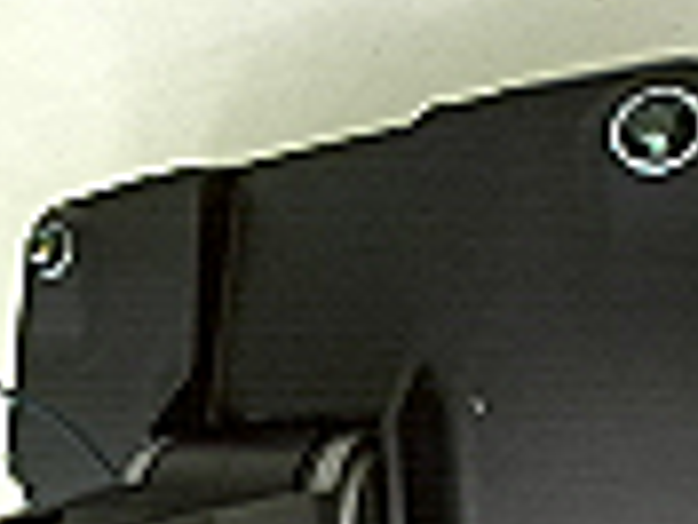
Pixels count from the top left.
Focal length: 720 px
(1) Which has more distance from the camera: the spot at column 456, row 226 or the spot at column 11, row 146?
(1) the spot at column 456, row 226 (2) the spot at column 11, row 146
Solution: 2
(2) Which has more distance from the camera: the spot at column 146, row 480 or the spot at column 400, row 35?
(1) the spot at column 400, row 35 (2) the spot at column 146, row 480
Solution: 1
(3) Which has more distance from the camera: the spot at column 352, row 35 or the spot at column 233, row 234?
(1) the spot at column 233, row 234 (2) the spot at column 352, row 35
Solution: 2
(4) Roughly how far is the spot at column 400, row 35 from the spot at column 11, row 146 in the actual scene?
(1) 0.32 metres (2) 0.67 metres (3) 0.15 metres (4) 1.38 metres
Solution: 2
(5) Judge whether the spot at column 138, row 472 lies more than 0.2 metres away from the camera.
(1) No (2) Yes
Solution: 2
